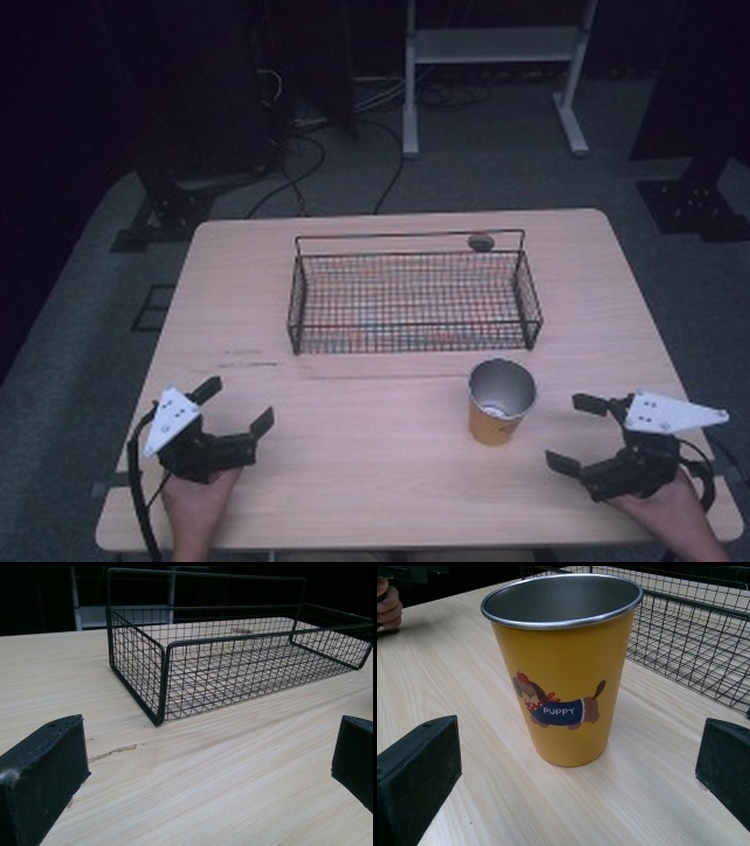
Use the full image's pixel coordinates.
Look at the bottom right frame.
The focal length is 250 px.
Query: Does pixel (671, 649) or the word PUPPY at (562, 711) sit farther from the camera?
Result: pixel (671, 649)
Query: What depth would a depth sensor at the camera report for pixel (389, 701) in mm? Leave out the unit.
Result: 259
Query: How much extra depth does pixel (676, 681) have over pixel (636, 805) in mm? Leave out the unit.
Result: 98
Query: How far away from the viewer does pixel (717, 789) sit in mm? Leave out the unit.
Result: 87
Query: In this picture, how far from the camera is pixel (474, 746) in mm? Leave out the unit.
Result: 204
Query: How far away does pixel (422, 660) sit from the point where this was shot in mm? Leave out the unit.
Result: 329
